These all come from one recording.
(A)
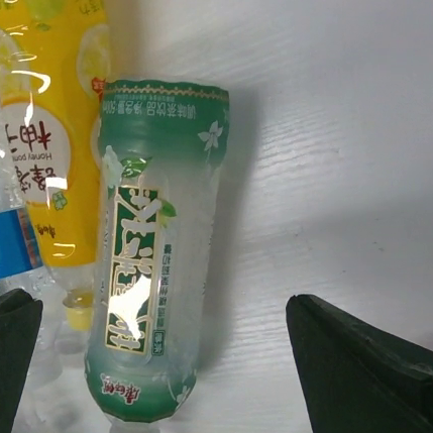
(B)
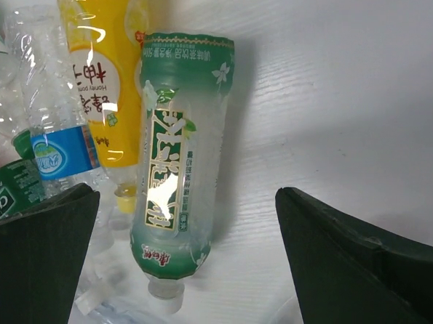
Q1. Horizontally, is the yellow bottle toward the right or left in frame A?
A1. left

